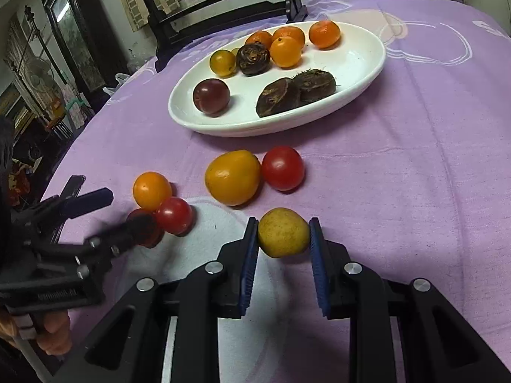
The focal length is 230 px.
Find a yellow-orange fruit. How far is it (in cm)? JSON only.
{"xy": [233, 177], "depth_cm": 14.9}
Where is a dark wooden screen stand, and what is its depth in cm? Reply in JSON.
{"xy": [233, 20], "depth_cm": 42.2}
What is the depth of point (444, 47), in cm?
22.1
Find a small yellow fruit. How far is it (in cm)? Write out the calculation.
Pixel: (282, 233)
Edge pixels: (279, 207), (287, 256)
Apparent span = √((287 − 279)² + (256 − 207)²) = 50 px
True span ≈ 2.5 cm
Depth = focal length × true span / apparent span = 230 × 2.5 / 50 = 11.5 cm
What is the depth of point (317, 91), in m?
0.19
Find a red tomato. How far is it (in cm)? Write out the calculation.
Pixel: (282, 168)
Edge pixels: (283, 146), (283, 192)
Apparent span = 192 − 146 = 46 px
True span ≈ 3.1 cm
Depth = focal length × true span / apparent span = 230 × 3.1 / 46 = 15.5 cm
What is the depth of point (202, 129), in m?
0.18
